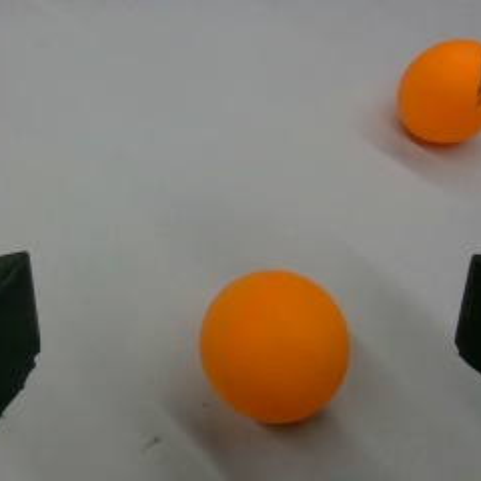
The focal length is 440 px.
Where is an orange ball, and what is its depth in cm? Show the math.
Pixel: (273, 341)
Endpoints: (275, 271), (275, 421)
Size in pixels = 421 − 271 = 150 px
Real size ≈ 3.8 cm
Distance = focal length × real size ÷ size in pixels = 440 × 3.8 ÷ 150 = 11.1 cm
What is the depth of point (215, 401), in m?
0.130
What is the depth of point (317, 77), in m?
0.212
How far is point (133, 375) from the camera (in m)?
0.134
